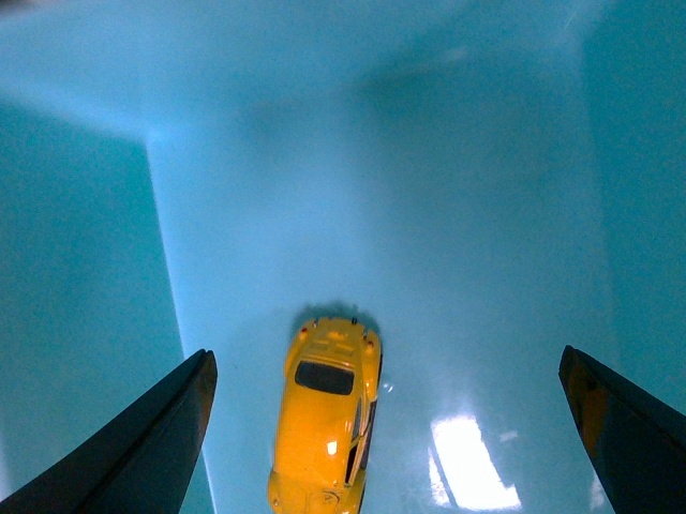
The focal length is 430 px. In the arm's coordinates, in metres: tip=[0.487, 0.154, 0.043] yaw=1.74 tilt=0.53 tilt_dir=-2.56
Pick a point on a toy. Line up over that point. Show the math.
Toy: at (324, 416)
Where the gripper would land: (409, 297)
Error right in the picture ≈ -0.033 m
Error up in the picture ≈ -0.049 m
Picture right, in the arm's axes = (cos(yaw), sin(yaw)) = (cos(1.74), sin(1.74)) = (-0.168, 0.986)
Picture up, in the arm's axes = (-sin(yaw), cos(yaw)) = (-0.986, -0.168)
Move = error right × picture right + error up × picture up = -0.033 × (-0.168, 0.986) + (-0.049) × (-0.986, -0.168) = (0.054, -0.024) m
New position = tip + move = (0.487, 0.154) + (0.054, -0.024) = (0.541, 0.130) m
Distance to move = √(0.054² + (-0.024)²) = 0.059 m
Lined up before the move (within 0.02 m)? 0.059 ≥ 0.02, so no
